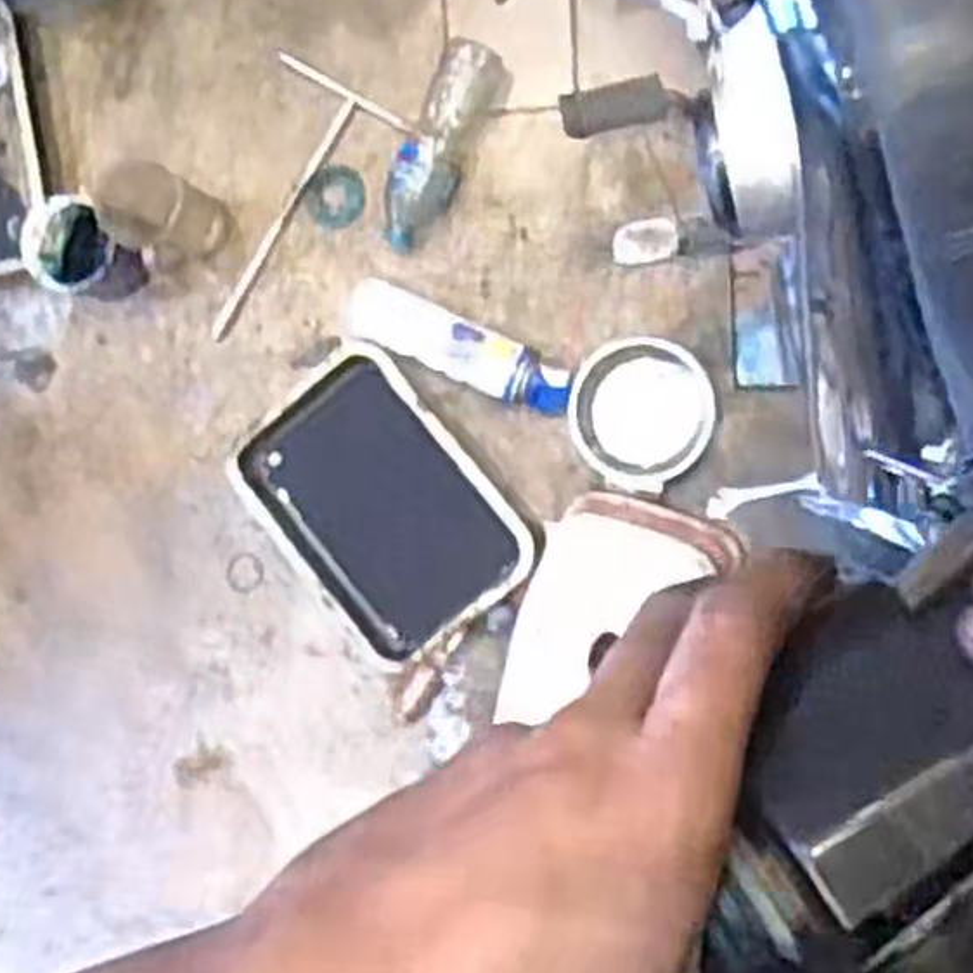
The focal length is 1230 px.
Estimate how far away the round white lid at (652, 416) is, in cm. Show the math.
Opposite edges: (643, 336), (643, 494)
Real span ≈ 16.3 cm
Span in the image = 494 − 336 = 158 px
Depth = focal length × real span ÷ span in the image = 1230 × 16.3 ÷ 158 = 126.9 cm
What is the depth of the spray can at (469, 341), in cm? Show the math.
Opposite edges: (347, 298), (567, 396)
Real span ≈ 25.2 cm
Span in the image = √((567 − 347)² + (396 − 298)²) = 241 px
Depth = focal length × real span ÷ span in the image = 1230 × 25.2 ÷ 241 = 128.6 cm
